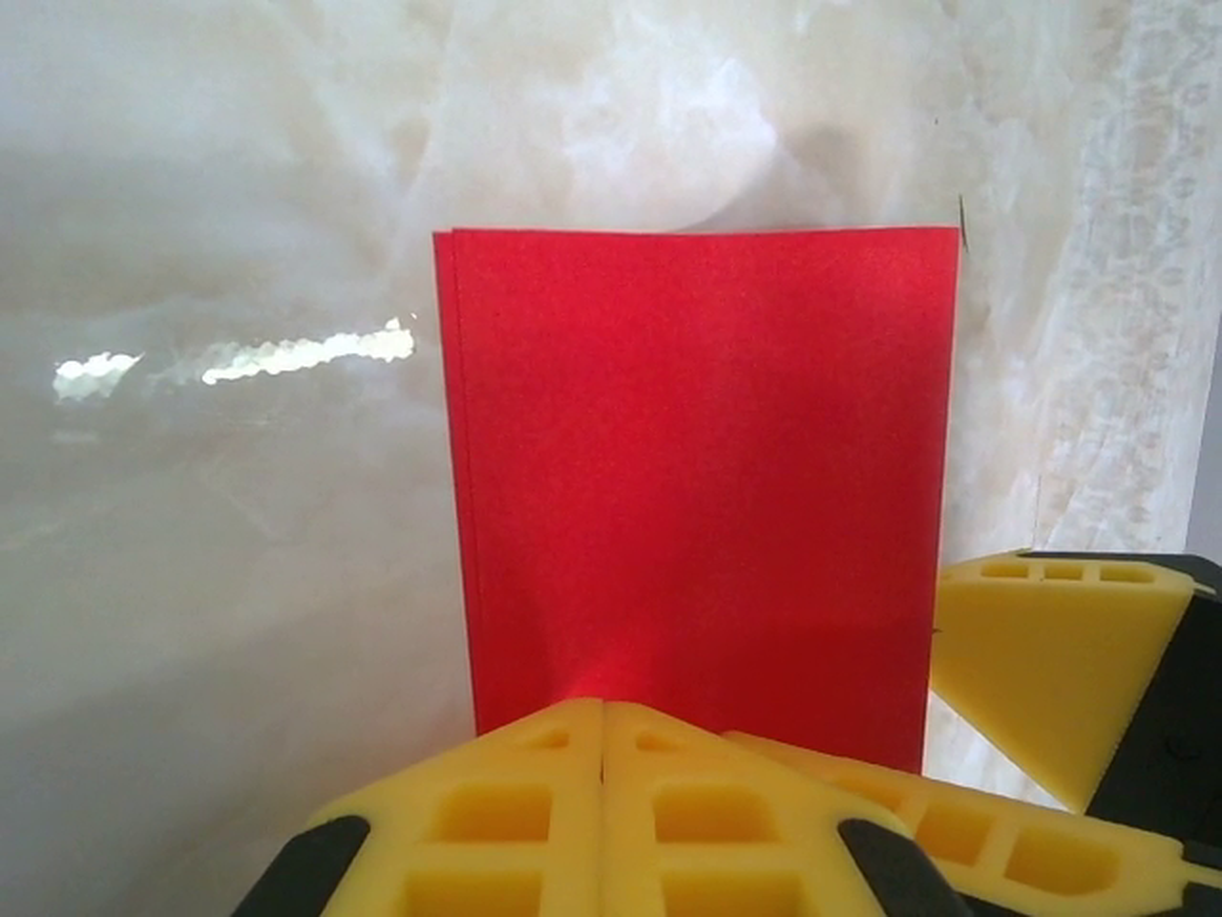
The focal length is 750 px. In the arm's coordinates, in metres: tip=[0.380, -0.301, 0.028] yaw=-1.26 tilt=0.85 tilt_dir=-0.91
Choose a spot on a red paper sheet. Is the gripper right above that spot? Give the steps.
Red paper sheet: pixel (697, 421)
Going straight down, the gripper lands at: (554, 712)
Gap right in the image ~ 0.025 m
Gap up in the image ~ 0.037 m
Image right, in the arm's axes = (cos(yaw), sin(yaw)) = (cos(-1.26), sin(-1.26)) = (0.306, -0.952)
Image up, in the arm's axes = (-sin(yaw), cos(yaw)) = (0.952, 0.306)
Move = gap right * image right + gap up * image up = 0.025 * (0.306, -0.952) + 0.037 * (0.952, 0.306) = (0.043, -0.012) m
Goal = tip + move = (0.380, -0.301) + (0.043, -0.012) = (0.423, -0.313) m
Distance to move = sqrt(0.043**2 + (-0.012)**2) = 0.045 m
Lined up (within 0.02 m)? 0.045 >= 0.02, so no
